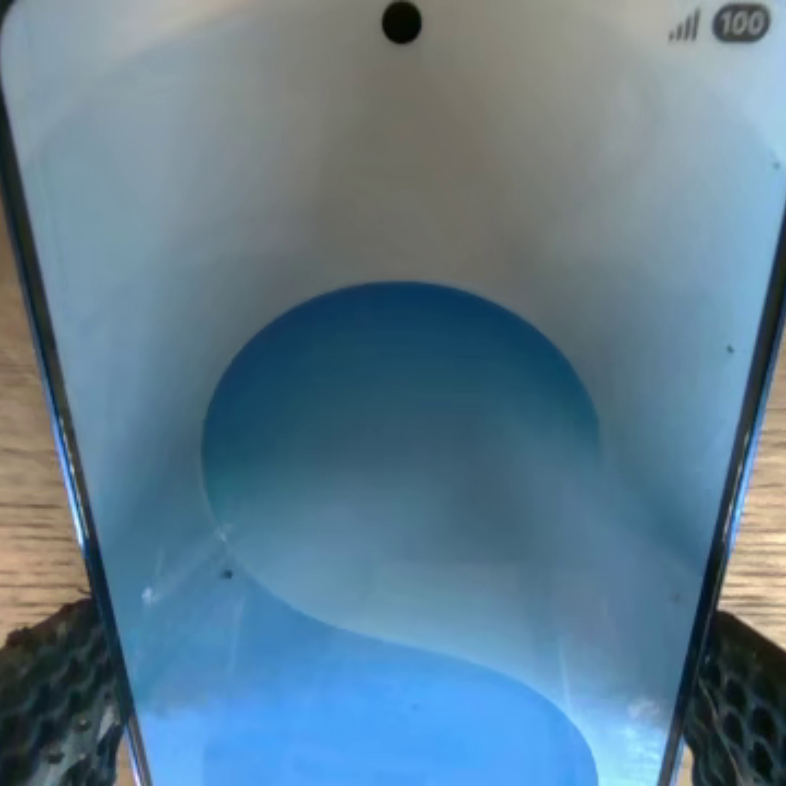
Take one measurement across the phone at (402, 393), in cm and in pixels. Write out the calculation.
Actual size ≈ 7.5 cm
Edge pixels: (49, 393), (765, 393)
Size in pixels = 765 - 49 = 716 px
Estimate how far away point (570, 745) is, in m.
0.09
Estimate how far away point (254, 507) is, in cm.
7.9
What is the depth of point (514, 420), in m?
0.07
